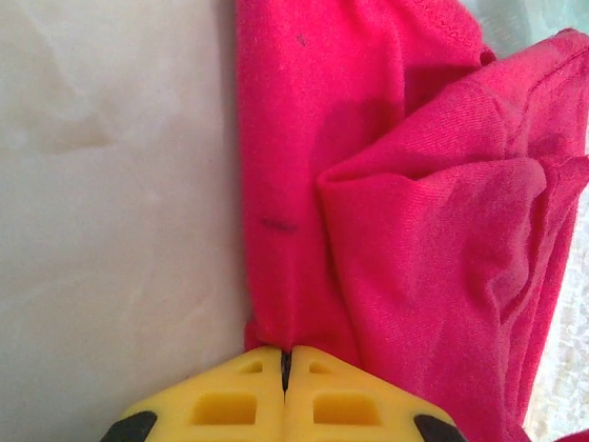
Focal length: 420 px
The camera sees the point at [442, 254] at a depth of 12 cm.
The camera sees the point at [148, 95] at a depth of 7 cm.
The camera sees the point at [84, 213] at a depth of 6 cm.
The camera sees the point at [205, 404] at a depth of 7 cm.
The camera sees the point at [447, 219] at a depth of 11 cm.
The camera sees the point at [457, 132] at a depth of 11 cm.
